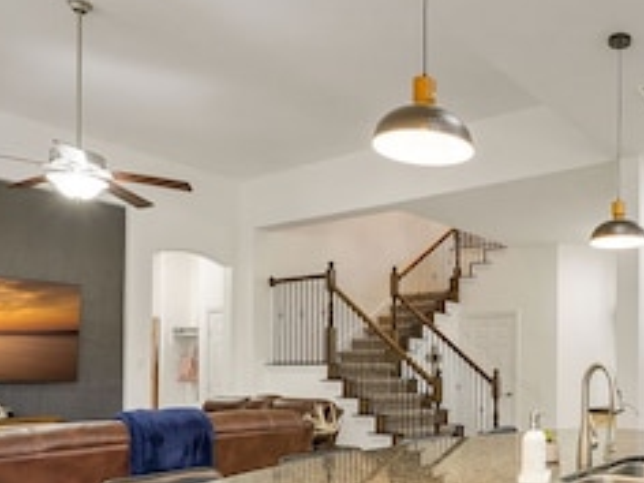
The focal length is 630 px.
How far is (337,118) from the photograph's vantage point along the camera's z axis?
20.7 feet

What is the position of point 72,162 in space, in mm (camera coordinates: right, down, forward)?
(-1421, -405, 4886)

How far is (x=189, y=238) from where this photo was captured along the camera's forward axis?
27.0 feet

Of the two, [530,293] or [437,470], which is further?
[530,293]

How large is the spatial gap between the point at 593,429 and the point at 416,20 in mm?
2945

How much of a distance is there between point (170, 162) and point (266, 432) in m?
4.48

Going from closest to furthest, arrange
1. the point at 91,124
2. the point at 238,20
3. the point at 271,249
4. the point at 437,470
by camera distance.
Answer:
the point at 437,470, the point at 238,20, the point at 91,124, the point at 271,249

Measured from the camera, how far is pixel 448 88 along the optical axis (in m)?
5.28

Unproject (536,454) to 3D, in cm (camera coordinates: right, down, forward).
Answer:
(67, 67, 183)

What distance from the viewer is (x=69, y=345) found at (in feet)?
23.7

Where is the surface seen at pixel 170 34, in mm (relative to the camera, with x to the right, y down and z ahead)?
(-864, -1319, 5223)

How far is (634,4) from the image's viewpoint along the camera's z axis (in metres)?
2.98

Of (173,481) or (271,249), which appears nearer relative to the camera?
(173,481)

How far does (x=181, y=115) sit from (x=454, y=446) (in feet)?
15.6

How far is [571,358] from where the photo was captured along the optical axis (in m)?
7.80

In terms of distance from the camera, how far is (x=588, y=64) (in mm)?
3555

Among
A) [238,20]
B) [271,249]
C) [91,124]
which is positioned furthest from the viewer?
[271,249]

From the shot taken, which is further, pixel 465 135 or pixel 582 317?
pixel 582 317

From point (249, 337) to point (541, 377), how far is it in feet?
12.3

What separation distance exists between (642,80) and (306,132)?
367 cm

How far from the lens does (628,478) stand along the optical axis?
2175 mm

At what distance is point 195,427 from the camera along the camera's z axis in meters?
3.91

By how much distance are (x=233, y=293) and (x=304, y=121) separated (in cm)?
279
